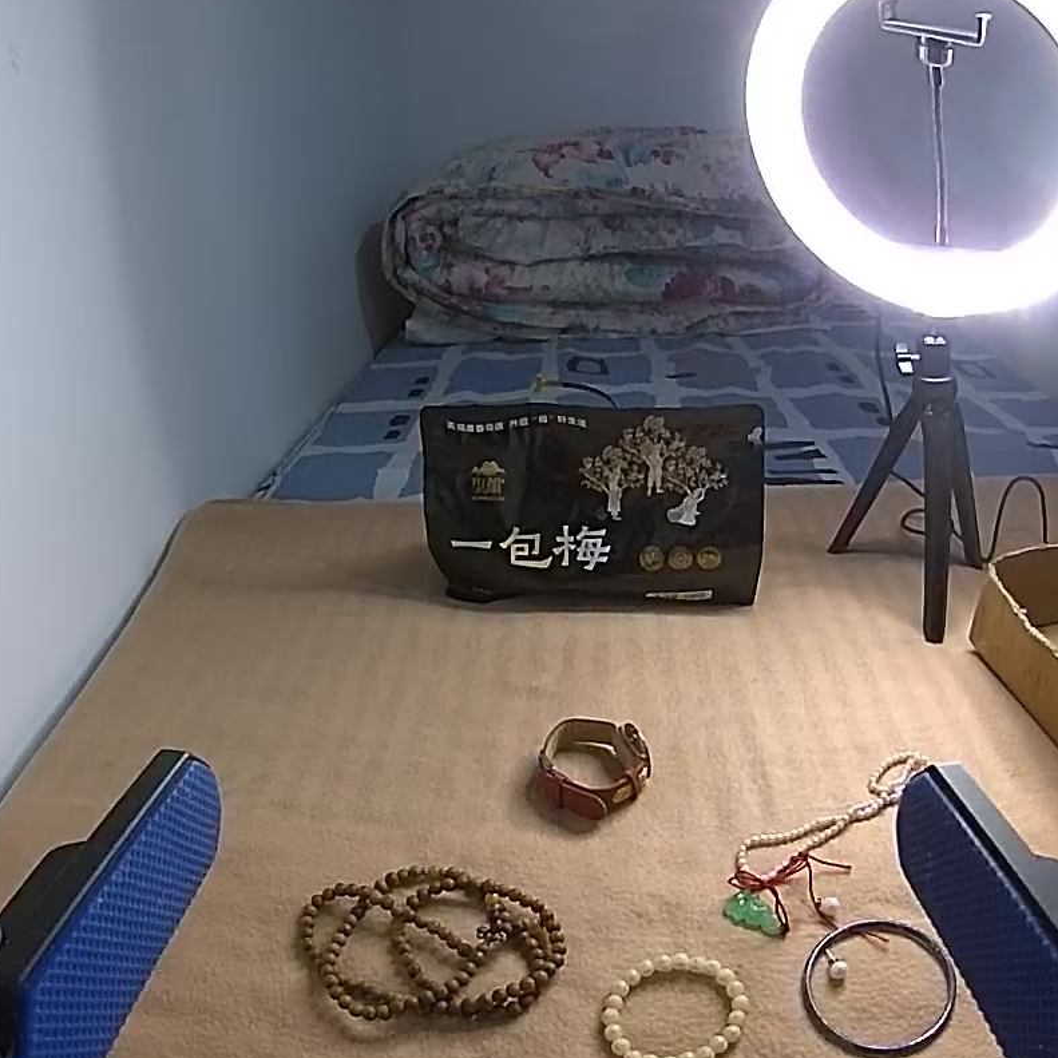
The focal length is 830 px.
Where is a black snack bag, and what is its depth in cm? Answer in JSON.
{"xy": [535, 498], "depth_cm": 56.5}
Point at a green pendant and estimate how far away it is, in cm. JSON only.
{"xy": [744, 908], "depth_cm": 34.4}
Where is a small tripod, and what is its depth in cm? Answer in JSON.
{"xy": [930, 371], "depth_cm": 50.8}
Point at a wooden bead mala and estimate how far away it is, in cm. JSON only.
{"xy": [520, 920], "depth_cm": 34.2}
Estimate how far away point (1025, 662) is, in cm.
42.8
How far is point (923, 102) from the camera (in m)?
0.427
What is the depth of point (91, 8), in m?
0.474
